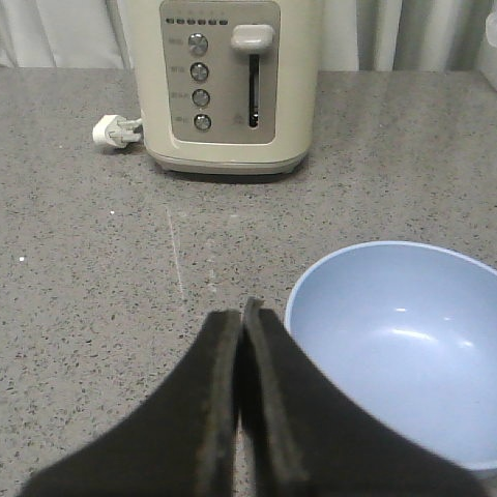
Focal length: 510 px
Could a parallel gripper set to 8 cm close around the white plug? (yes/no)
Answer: yes
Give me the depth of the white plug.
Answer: Close to 47.2 cm.
